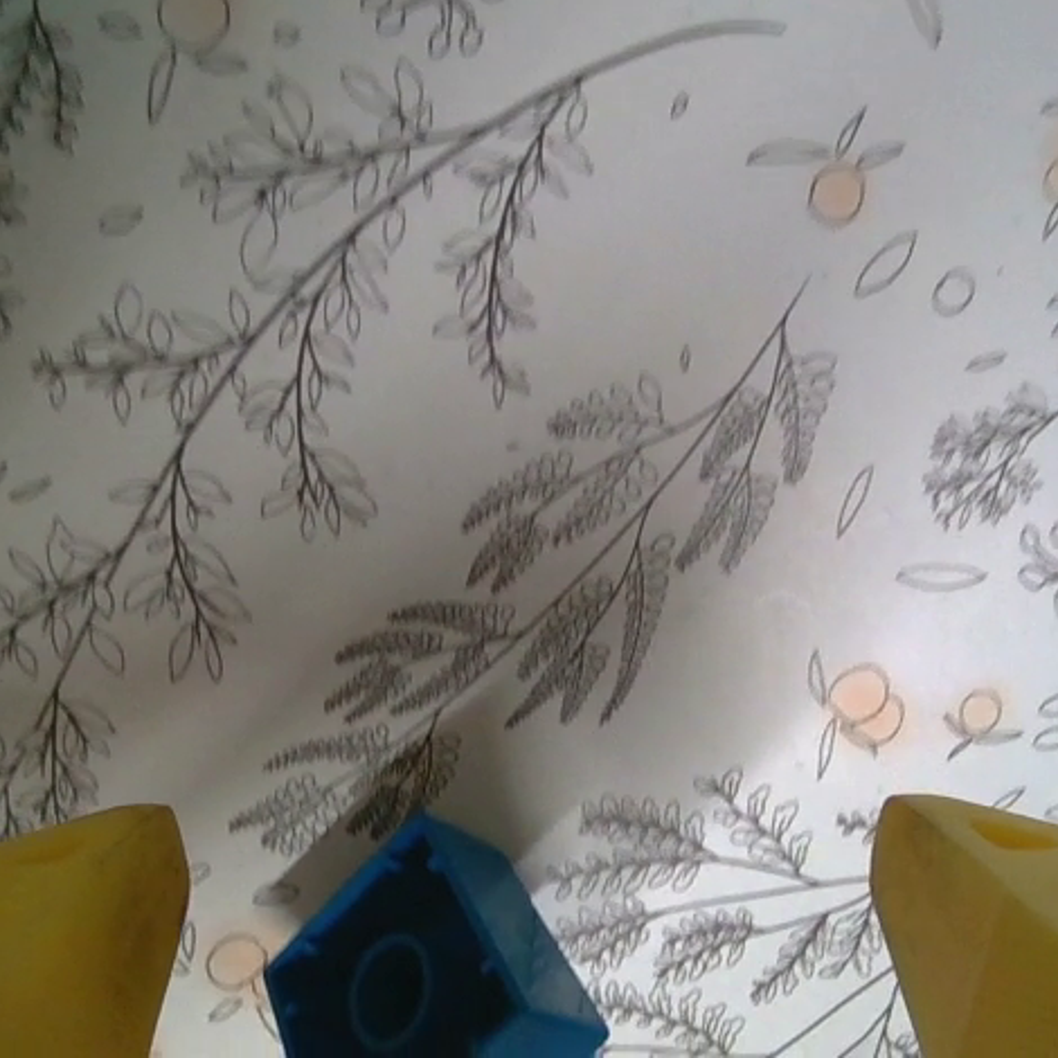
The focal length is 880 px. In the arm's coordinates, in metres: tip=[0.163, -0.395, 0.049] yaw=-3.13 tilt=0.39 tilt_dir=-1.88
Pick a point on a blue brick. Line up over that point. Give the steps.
Blue brick: pixel (433, 964)
Where the gripper would land: (496, 735)
Error right in the image ≈ -0.011 m
Error up in the image ≈ -0.020 m
Image right, in the arm's axes = (cos(yaw), sin(yaw)) = (cos(-3.13), sin(-3.13)) = (-1.000, -0.012)
Image up, in the arm's axes = (-sin(yaw), cos(yaw)) = (0.012, -1.000)
Move = error right × image right + error up × image up = -0.011 × (-1.000, -0.012) + (-0.020) × (0.012, -1.000) = (0.011, 0.020) m
Target = tip + move = (0.163, -0.395) + (0.011, 0.020) = (0.174, -0.375) m
Distance to move = √(0.011² + 0.020²) = 0.023 m
Lined up before moving (within 0.02 m)? 0.023 ≥ 0.02, so no
